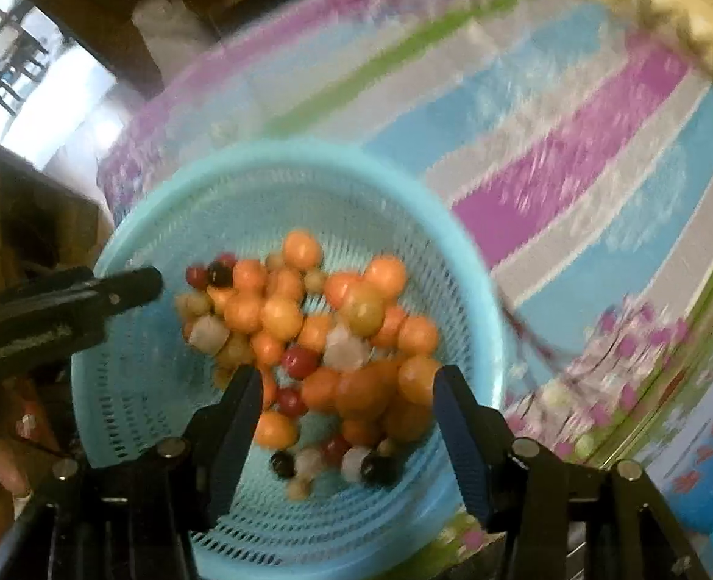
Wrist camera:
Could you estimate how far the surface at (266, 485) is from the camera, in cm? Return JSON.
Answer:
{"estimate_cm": 31}
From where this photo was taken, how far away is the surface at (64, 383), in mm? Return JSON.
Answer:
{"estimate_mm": 677}
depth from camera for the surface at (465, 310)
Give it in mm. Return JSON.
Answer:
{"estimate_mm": 239}
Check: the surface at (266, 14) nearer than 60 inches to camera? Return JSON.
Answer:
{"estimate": true}
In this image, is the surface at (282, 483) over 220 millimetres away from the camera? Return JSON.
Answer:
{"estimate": true}
